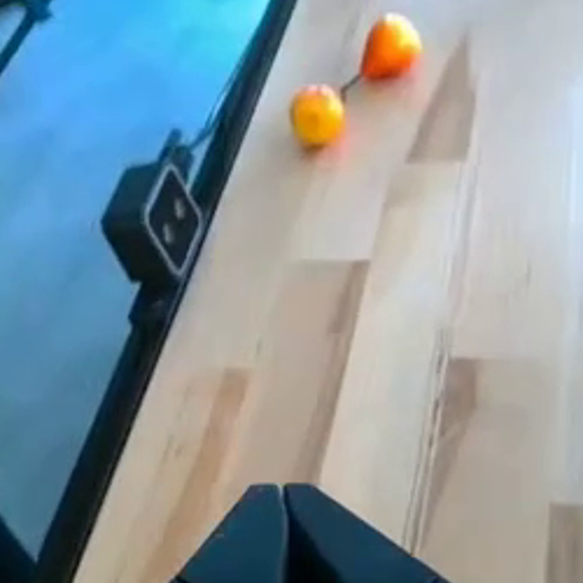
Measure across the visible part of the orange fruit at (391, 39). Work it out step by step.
Physical span ≈ 3.3 cm
Edges: (391, 15), (391, 75)
Span in the image = 75 - 15 = 60 px
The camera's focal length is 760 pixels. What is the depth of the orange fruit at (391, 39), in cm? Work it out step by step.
Depth = focal length × physical span / span in the image = 760 × 3.3 / 60 = 41.8 cm
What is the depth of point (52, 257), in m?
1.765
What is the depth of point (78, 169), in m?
1.958
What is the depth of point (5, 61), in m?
2.472
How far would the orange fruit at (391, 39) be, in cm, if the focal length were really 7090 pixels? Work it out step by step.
Depth = focal length × physical span / span in the image = 7090 × 3.3 / 60 = 389.9 cm
